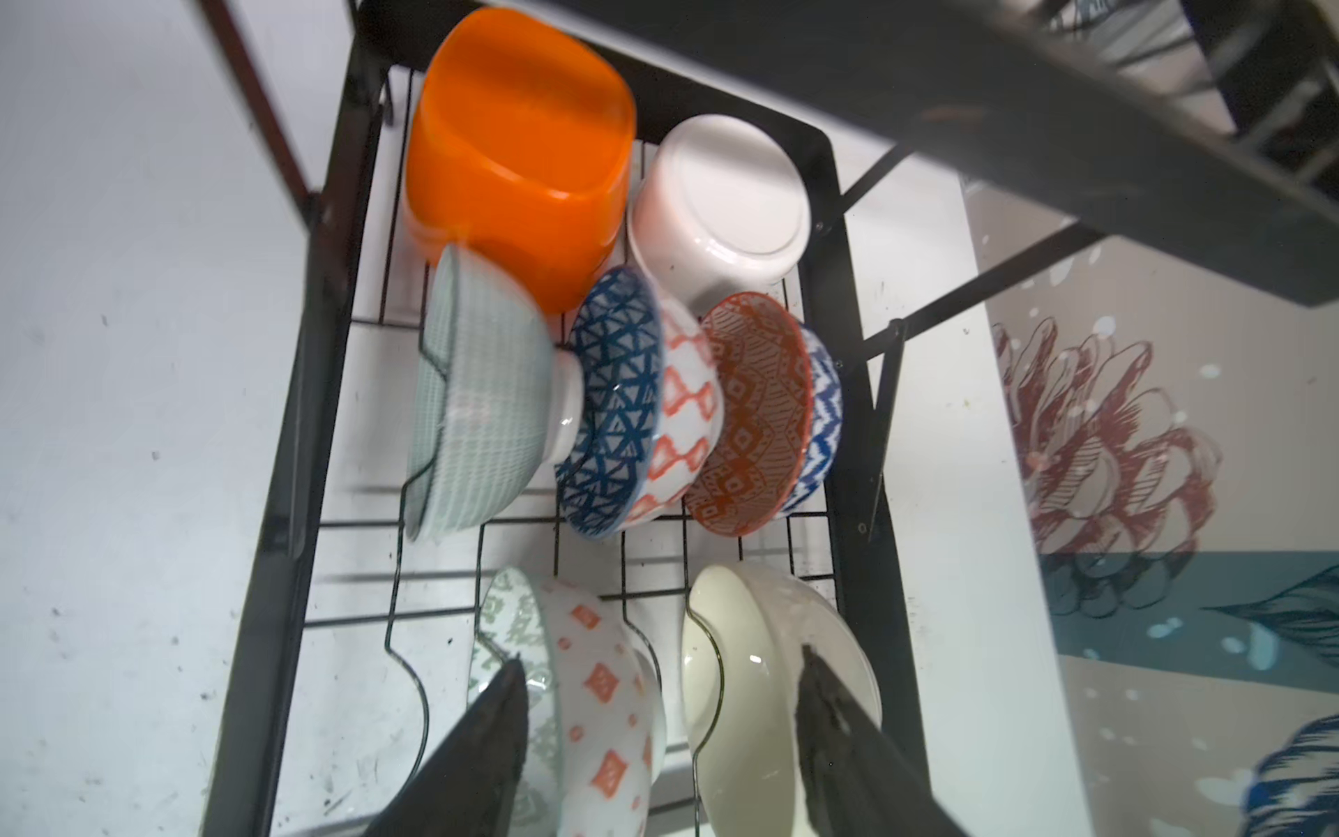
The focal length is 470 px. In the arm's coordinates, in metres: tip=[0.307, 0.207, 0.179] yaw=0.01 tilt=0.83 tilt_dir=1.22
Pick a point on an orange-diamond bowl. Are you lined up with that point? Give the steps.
Orange-diamond bowl: pixel (593, 689)
Where the gripper would land if it went straight down: (588, 635)
Error right in the picture ≈ 0.001 m
Error up in the picture ≈ -0.014 m
Picture right, in the arm's axes = (cos(yaw), sin(yaw)) = (cos(0.01), sin(0.01)) = (1.000, 0.010)
Picture up, in the arm's axes = (-sin(yaw), cos(yaw)) = (-0.010, 1.000)
Move = error right × picture right + error up × picture up = 0.001 × (1.000, 0.010) + (-0.014) × (-0.010, 1.000) = (0.001, -0.014) m
Target = tip + move = (0.307, 0.207) + (0.001, -0.014) = (0.308, 0.193) m
Distance to move = √(0.001² + (-0.014)²) = 0.014 m
Lined up (within 0.02 m)? 0.014 < 0.02, so yes
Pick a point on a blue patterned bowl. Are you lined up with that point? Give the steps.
Blue patterned bowl: pixel (616, 398)
Where the gripper would land if it went straight down: (588, 635)
Error right in the picture ≈ 0.010 m
Error up in the picture ≈ 0.080 m
Picture right, in the arm's axes = (cos(yaw), sin(yaw)) = (cos(0.01), sin(0.01)) = (1.000, 0.010)
Picture up, in the arm's axes = (-sin(yaw), cos(yaw)) = (-0.010, 1.000)
Move = error right × picture right + error up × picture up = 0.010 × (1.000, 0.010) + 0.080 × (-0.010, 1.000) = (0.009, 0.080) m
Target = tip + move = (0.307, 0.207) + (0.009, 0.080) = (0.316, 0.287) m
Distance to move = √(0.009² + 0.080²) = 0.081 m
Lined up (within 0.02 m)? 0.081 ≥ 0.02, so no
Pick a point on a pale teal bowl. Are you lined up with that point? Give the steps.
Pale teal bowl: pixel (478, 391)
Where the gripper would land if it went straight down: (588, 635)
Error right in the picture ≈ -0.040 m
Error up in the picture ≈ 0.069 m
Picture right, in the arm's axes = (cos(yaw), sin(yaw)) = (cos(0.01), sin(0.01)) = (1.000, 0.010)
Picture up, in the arm's axes = (-sin(yaw), cos(yaw)) = (-0.010, 1.000)
Move = error right × picture right + error up × picture up = -0.040 × (1.000, 0.010) + 0.069 × (-0.010, 1.000) = (-0.041, 0.069) m
Target = tip + move = (0.307, 0.207) + (-0.041, 0.069) = (0.266, 0.276) m
Distance to move = √((-0.041)² + 0.069²) = 0.080 m
Lined up (within 0.02 m)? 0.080 ≥ 0.02, so no
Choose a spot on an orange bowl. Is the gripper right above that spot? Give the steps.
Orange bowl: pixel (515, 152)
Where the gripper would land if it went straight down: (588, 635)
Error right in the picture ≈ -0.037 m
Error up in the picture ≈ 0.171 m
Picture right, in the arm's axes = (cos(yaw), sin(yaw)) = (cos(0.01), sin(0.01)) = (1.000, 0.010)
Picture up, in the arm's axes = (-sin(yaw), cos(yaw)) = (-0.010, 1.000)
Move = error right × picture right + error up × picture up = -0.037 × (1.000, 0.010) + 0.171 × (-0.010, 1.000) = (-0.039, 0.171) m
Target = tip + move = (0.307, 0.207) + (-0.039, 0.171) = (0.268, 0.378) m
Distance to move = √((-0.039)² + 0.171²) = 0.175 m
Lined up (within 0.02 m)? 0.175 ≥ 0.02, so no
